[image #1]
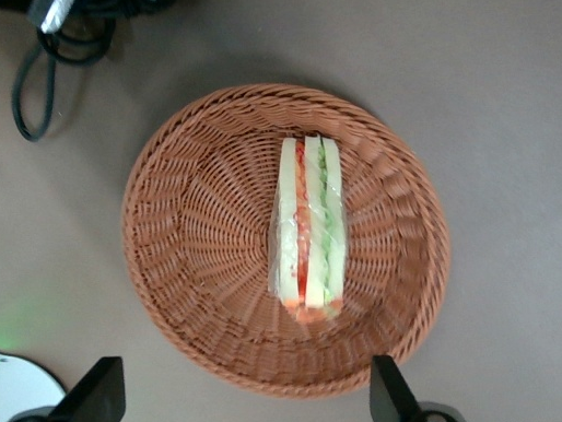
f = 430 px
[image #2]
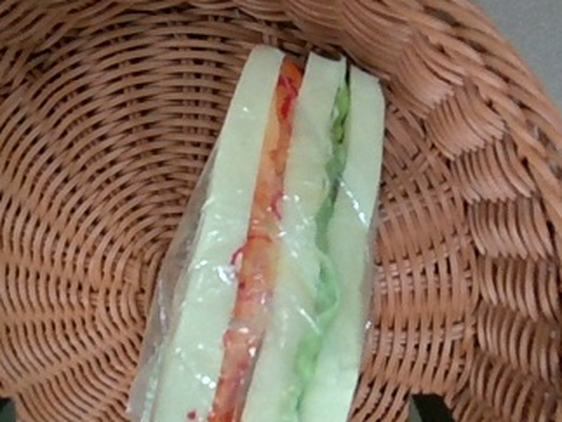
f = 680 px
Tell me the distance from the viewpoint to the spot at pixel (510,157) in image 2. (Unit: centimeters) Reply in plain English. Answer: The spot at pixel (510,157) in image 2 appears at a camera distance of 19.8 centimeters.
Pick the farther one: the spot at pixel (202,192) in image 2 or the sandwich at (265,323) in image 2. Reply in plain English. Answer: Of the spot at pixel (202,192) in image 2 and the sandwich at (265,323) in image 2, the one farther from the camera is the spot at pixel (202,192) in image 2.
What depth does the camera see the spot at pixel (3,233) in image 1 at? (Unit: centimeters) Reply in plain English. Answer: The distance between the lens and the spot at pixel (3,233) in image 1 is 50.5 centimeters.
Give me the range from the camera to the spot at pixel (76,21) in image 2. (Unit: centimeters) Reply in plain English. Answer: Measured from the camera, the spot at pixel (76,21) in image 2 is 24.6 centimeters away.
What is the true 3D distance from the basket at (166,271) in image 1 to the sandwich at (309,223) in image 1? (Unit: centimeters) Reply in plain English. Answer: Going straight from the basket at (166,271) in image 1 to the sandwich at (309,223) in image 1 covers 18.5 centimeters.
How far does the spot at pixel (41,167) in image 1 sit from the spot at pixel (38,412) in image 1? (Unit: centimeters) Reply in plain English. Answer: The distance from the spot at pixel (38,412) in image 1 to the spot at pixel (41,167) in image 1 is 30.4 centimeters.
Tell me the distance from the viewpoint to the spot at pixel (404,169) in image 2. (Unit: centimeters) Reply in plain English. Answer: From where the picture was taken, the spot at pixel (404,169) in image 2 is about 23.8 centimeters away.
